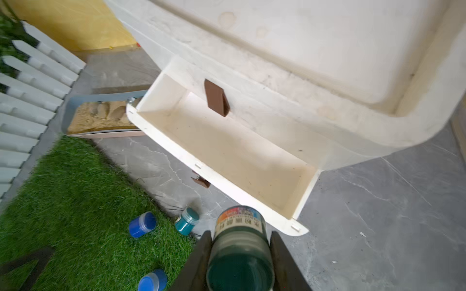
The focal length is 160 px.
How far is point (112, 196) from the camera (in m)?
0.34
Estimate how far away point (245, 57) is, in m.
0.11
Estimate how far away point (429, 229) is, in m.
0.29
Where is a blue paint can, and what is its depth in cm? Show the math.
Pixel: (143, 224)
Edge pixels: (138, 216), (146, 232)
Size in pixels = √((146 − 138)² + (232 − 216)²) = 18 px
Actual size ≈ 3.2 cm
Distance = focal length × actual size / size in pixels = 160 × 3.2 / 18 = 28.4 cm
